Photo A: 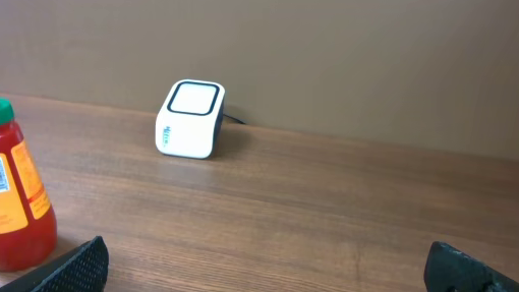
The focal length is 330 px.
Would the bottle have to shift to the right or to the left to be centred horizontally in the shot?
right
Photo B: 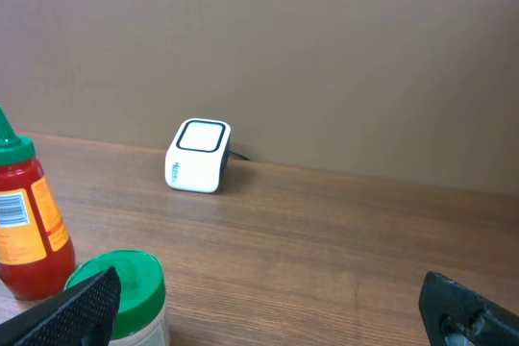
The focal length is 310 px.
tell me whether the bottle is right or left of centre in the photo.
left
